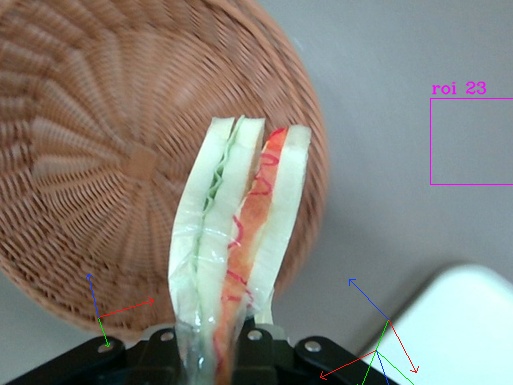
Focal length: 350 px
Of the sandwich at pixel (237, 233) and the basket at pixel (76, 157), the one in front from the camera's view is the sandwich.
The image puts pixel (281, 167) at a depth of 6.0 in.
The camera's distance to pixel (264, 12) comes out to 8.6 in.
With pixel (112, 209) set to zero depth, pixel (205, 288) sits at -7.1 in.
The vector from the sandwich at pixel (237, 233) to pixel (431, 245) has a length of 9.1 in.
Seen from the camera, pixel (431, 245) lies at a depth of 11.8 in.
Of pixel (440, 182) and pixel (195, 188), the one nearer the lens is pixel (195, 188).
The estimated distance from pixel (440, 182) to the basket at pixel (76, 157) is 12.2 in.
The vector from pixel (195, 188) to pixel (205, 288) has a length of 1.7 in.
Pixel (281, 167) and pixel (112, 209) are 8.1 in apart.
